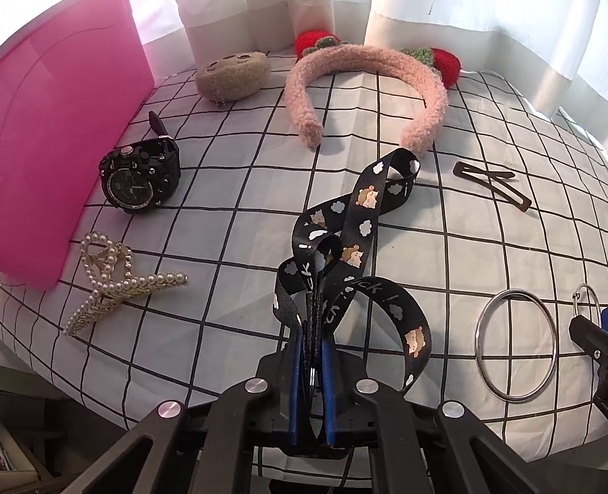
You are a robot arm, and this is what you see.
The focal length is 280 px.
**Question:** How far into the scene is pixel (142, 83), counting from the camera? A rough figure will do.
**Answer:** Approximately 270 mm.

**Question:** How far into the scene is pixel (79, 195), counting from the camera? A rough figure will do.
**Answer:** Approximately 202 mm.

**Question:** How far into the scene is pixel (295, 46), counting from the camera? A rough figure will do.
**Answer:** Approximately 265 mm.

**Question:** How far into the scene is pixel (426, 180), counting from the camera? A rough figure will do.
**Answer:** Approximately 188 mm.

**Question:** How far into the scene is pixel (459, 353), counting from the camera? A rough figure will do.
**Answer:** Approximately 133 mm.

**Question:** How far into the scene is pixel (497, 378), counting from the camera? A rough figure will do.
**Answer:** Approximately 122 mm.

